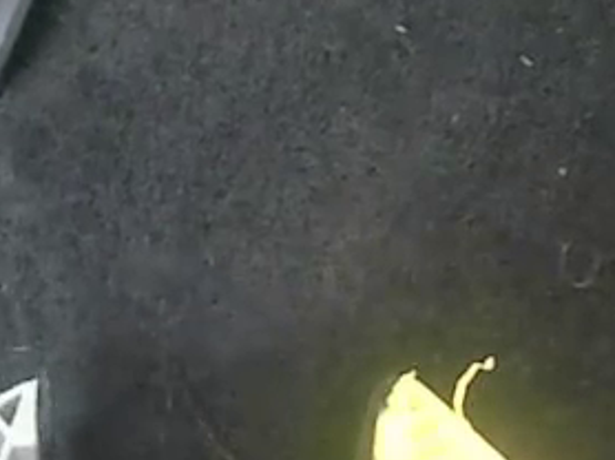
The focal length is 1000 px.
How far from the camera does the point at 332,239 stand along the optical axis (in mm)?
139

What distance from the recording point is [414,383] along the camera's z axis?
13.3 centimetres

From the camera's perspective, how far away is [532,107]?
5.57 inches

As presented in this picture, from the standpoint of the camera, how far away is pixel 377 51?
5.55 inches

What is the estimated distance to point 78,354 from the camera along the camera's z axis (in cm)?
13.8

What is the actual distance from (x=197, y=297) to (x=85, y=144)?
0.086 feet

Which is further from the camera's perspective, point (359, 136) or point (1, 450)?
point (359, 136)

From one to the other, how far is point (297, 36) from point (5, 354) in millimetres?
61

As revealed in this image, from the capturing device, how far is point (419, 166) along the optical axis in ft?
0.460

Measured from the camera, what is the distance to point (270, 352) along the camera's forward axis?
0.138 meters

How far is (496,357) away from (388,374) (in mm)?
14

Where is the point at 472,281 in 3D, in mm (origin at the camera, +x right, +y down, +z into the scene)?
(22, 7, 140)

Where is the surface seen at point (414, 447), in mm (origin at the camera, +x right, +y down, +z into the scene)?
(12, 24, 115)

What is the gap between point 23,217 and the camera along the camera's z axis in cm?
13.7

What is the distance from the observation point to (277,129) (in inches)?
5.48

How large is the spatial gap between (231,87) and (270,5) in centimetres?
1.2

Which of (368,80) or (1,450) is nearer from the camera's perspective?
(1,450)

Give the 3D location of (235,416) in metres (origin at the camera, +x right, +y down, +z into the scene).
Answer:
(-0.010, 0.026, 0.139)

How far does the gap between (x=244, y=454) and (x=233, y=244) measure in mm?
29

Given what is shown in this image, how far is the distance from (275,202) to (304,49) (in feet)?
0.070
